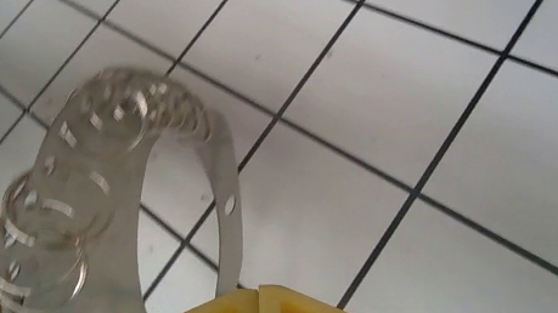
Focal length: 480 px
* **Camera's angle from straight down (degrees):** 28
